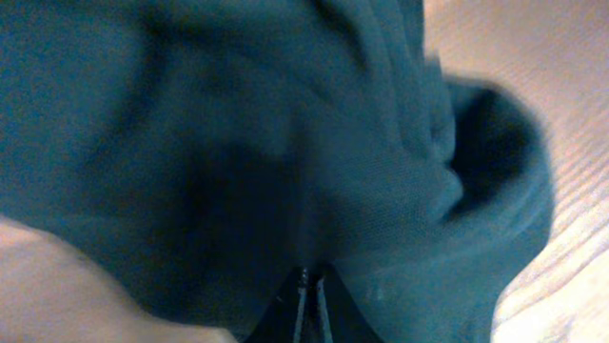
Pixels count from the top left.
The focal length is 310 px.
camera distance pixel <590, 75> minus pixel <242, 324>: 6.7 cm
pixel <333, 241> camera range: 12.5 cm
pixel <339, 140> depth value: 13.4 cm
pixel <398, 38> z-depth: 14.7 cm
